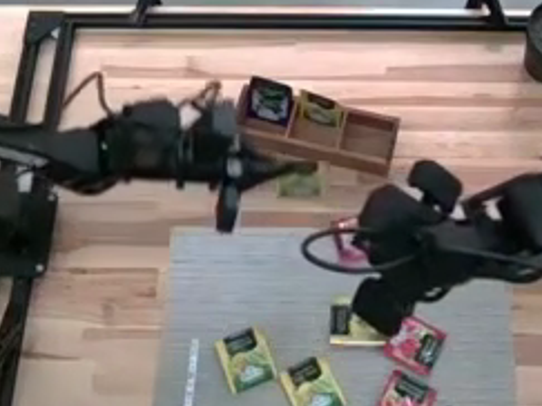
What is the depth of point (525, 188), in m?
0.62
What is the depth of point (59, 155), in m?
0.80
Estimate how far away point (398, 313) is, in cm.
71.5
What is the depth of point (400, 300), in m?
0.72
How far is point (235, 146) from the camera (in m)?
0.91
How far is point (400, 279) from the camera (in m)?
0.62
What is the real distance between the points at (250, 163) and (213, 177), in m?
0.05
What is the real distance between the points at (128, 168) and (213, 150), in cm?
10.8
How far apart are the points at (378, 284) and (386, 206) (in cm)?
8.0
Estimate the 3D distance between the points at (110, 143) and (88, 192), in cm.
7.0
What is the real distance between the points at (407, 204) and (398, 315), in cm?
11.4
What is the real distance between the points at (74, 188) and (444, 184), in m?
0.43
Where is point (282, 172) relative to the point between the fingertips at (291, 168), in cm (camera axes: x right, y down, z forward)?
-1.1, 0.5, -0.7
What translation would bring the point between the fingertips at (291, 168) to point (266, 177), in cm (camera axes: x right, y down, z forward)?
-3.1, 1.1, -1.2
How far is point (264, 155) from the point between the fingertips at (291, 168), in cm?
4.0
